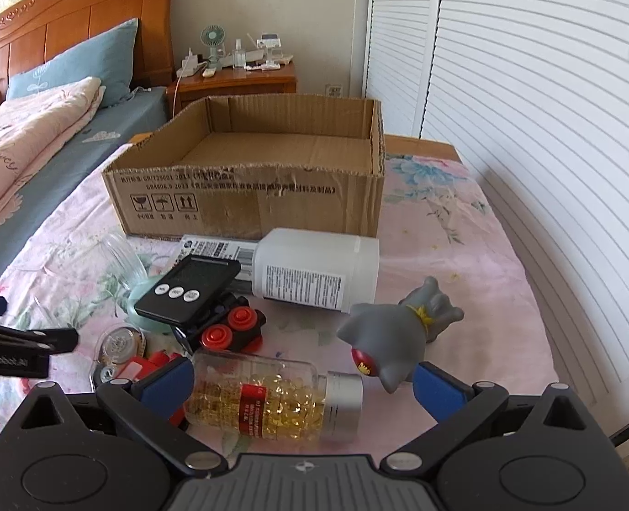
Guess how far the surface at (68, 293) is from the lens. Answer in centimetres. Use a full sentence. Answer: Measured from the camera, the surface at (68, 293) is 25.9cm away.
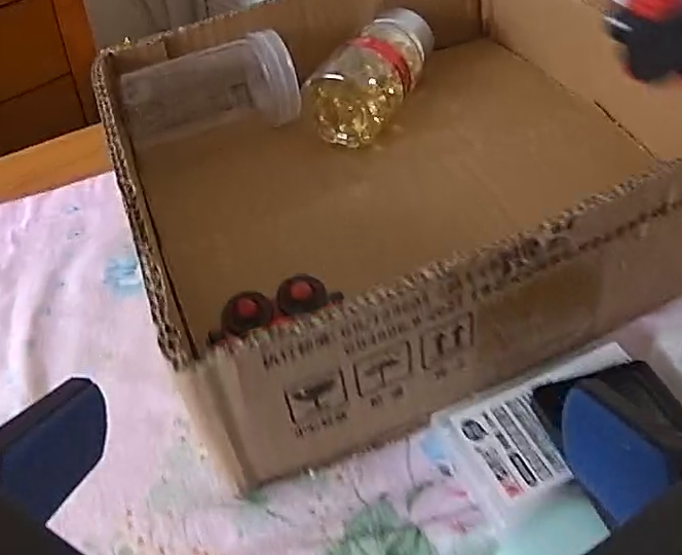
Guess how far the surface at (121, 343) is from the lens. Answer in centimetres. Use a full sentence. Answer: Measured from the camera, the surface at (121, 343) is 33.5cm away.
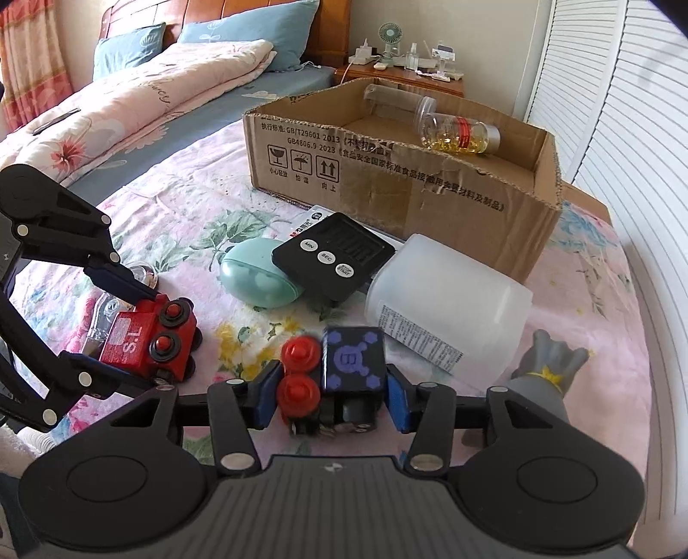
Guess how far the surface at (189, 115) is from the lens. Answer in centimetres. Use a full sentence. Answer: Measured from the camera, the surface at (189, 115) is 69.1cm away.
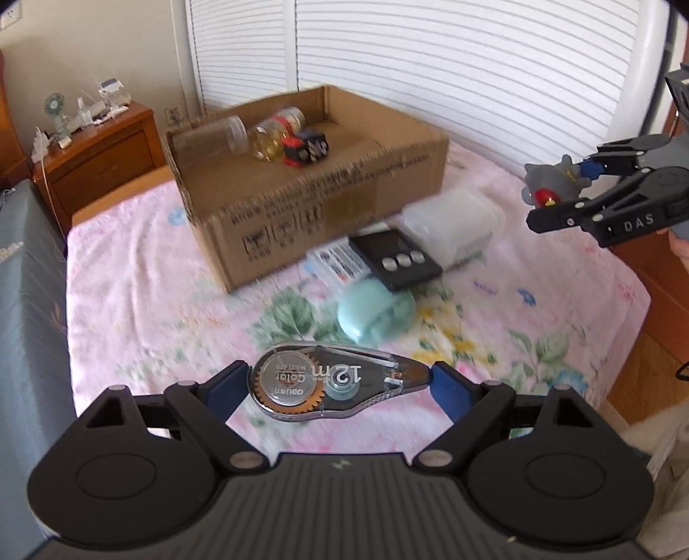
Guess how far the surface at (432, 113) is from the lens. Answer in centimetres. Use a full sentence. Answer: Measured from the camera, the surface at (432, 113) is 56.0cm away.
